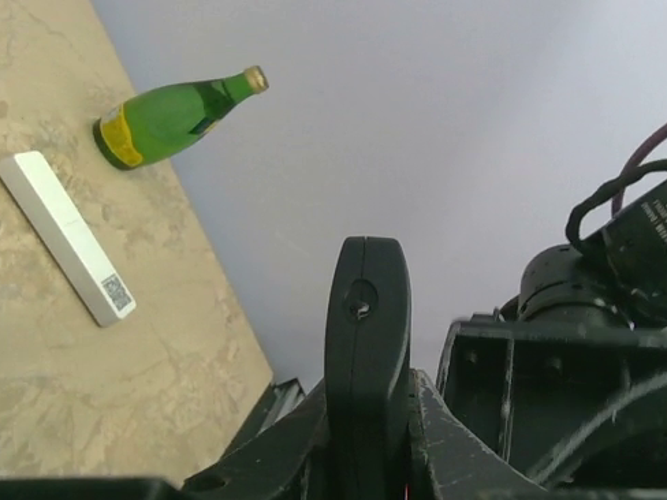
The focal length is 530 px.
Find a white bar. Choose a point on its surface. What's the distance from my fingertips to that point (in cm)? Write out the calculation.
Where the fingertips would meet: pixel (379, 376), depth ~ 14.8 cm
White bar: pixel (25, 174), depth ~ 40.1 cm
Forward = object depth - fingertip depth = 40.1 - 14.8 = 25.3 cm
Right of the fingertips ~ -28.4 cm
Down from the fingertips ~ -11.2 cm
Total distance = sqrt(forward**2 + right**2 + down**2) = sqrt(25.3**2 + (-28.4)**2 + (-11.2)**2) = 39.6 cm
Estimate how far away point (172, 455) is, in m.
0.476
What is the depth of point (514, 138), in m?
0.742
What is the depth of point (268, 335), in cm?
79.6
